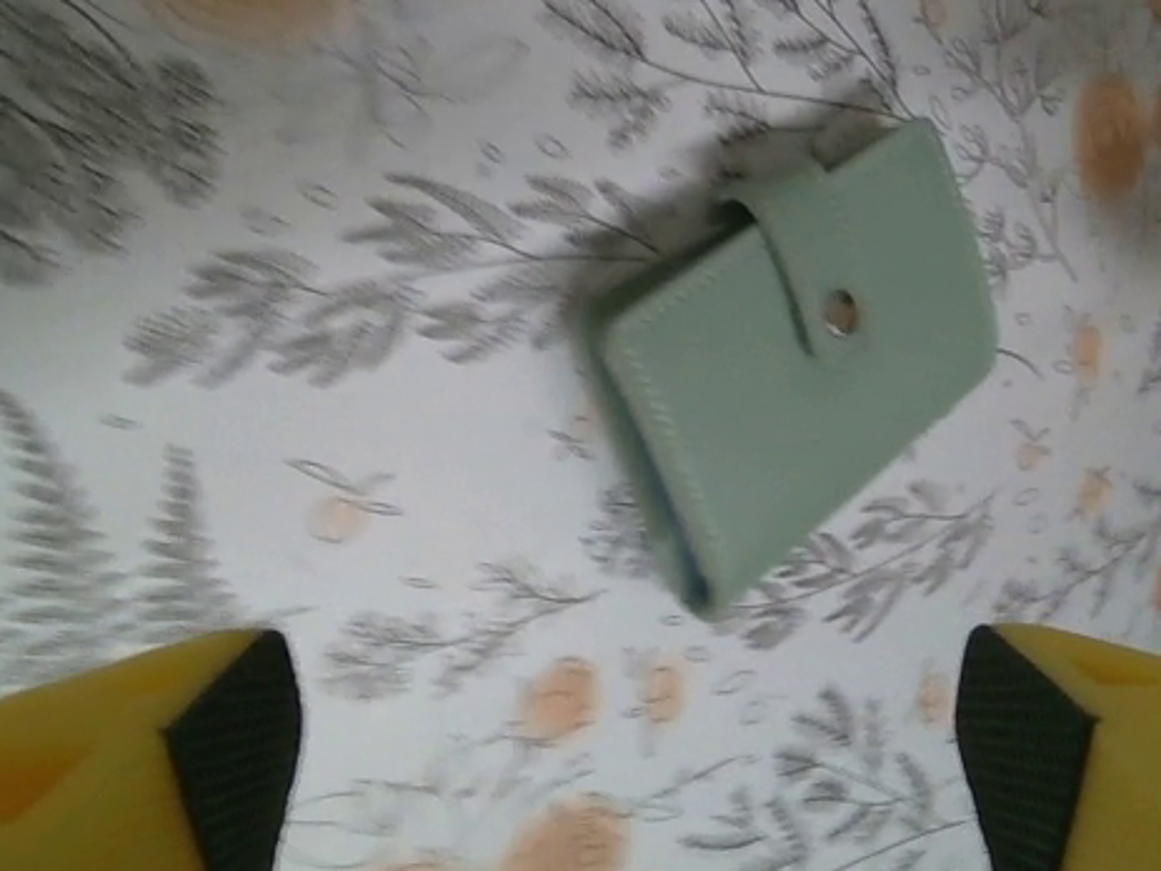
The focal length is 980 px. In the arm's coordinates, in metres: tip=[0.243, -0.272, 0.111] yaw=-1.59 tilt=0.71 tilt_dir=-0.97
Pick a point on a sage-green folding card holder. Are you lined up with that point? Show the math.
Sage-green folding card holder: at (776, 361)
Going straight down, the gripper lands at: (315, 485)
Gap right in the picture ≈ 0.091 m
Gap up in the picture ≈ 0.017 m
Picture right, in the arm's axes = (cos(yaw), sin(yaw)) = (cos(-1.59), sin(-1.59)) = (-0.019, -1.000)
Picture up, in the arm's axes = (-sin(yaw), cos(yaw)) = (1.000, -0.019)
Move = gap right · picture right + gap up · picture up = 0.091 · (-0.019, -1.000) + 0.017 · (1.000, -0.019) = (0.015, -0.091) m
Target = tip + move = (0.243, -0.272) + (0.015, -0.091) = (0.258, -0.363) m
Distance to move = √(0.015² + (-0.091)²) = 0.092 m
Lined up (within 0.02 m)? 0.092 ≥ 0.02, so no
